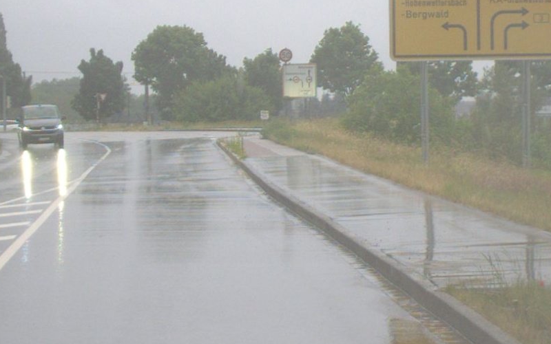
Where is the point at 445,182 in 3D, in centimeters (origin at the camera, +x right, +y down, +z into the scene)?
(256, 16, 3558)

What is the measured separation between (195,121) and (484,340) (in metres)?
30.7

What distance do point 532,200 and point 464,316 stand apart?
1445 cm

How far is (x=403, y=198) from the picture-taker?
151ft

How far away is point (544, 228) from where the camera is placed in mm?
26024

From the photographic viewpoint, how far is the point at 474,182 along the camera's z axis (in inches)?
1321

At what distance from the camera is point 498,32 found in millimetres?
45847

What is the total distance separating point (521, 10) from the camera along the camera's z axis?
45.8 metres

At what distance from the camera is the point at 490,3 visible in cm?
4581

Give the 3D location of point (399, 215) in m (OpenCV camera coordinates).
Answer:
(2.43, 0.83, 46.10)

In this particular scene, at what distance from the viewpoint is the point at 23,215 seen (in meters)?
33.9

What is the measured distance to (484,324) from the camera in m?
15.9

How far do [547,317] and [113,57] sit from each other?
3031cm

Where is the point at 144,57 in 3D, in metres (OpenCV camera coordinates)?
(-2.56, -2.22, 45.98)

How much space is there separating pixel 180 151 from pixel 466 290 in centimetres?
2857

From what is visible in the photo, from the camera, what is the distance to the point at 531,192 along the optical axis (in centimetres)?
3197
